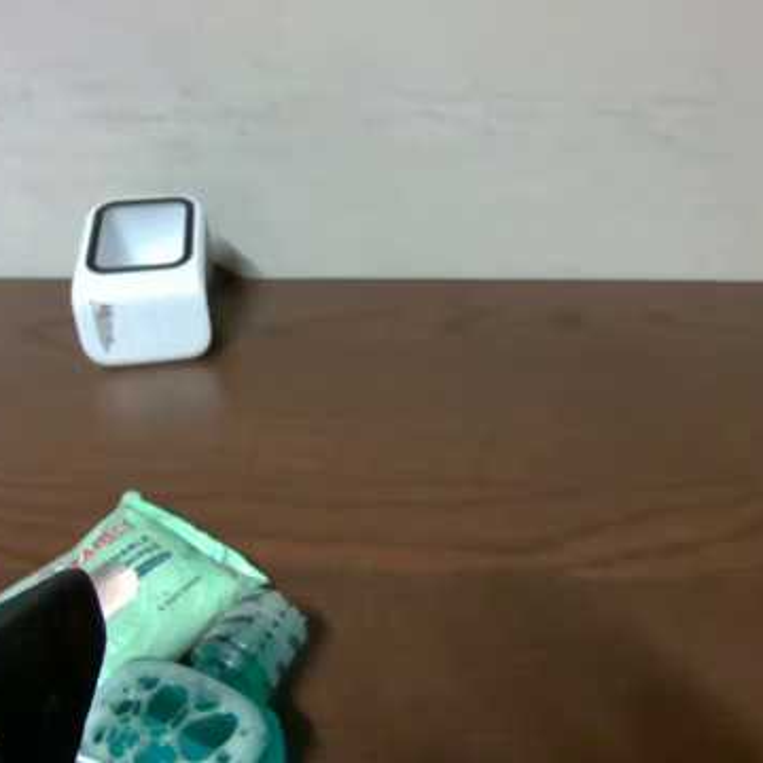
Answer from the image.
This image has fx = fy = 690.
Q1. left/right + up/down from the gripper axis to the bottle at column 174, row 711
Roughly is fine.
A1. left by 9 centimetres and down by 12 centimetres

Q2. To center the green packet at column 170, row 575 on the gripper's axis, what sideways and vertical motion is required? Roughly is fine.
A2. left by 11 centimetres and down by 12 centimetres

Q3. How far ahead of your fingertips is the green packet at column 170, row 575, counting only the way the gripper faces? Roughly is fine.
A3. approximately 15 centimetres

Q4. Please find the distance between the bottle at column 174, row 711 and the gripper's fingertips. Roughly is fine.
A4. approximately 17 centimetres

